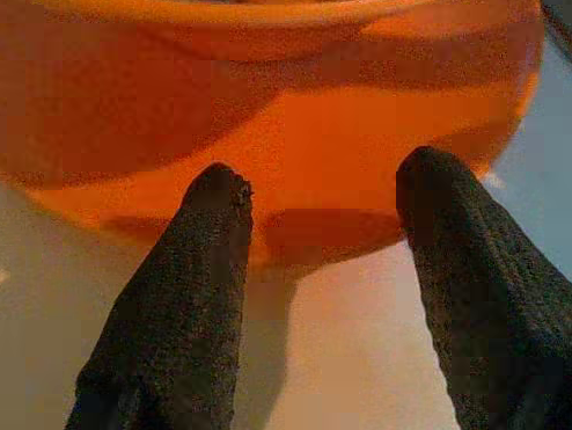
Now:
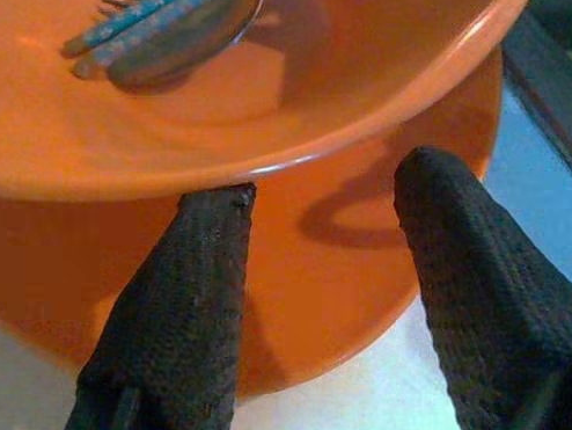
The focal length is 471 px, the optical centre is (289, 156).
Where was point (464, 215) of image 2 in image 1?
on the gripper
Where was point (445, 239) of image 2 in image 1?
on the gripper
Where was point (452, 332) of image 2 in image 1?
on the gripper
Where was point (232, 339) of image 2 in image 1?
on the gripper
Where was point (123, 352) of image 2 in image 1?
on the gripper
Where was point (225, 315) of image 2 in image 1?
on the gripper
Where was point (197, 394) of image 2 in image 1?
on the gripper
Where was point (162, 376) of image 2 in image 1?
on the gripper
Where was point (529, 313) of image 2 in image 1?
on the gripper
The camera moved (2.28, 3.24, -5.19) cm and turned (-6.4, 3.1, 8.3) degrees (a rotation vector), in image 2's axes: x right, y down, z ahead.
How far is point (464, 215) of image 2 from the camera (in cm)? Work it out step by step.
Match in image 1: it moves with the camera, so can't triangulate
Depth by eye ≈ 7.3 cm
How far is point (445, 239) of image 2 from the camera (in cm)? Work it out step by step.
Match in image 1: it moves with the camera, so can't triangulate
Depth by eye ≈ 7.6 cm
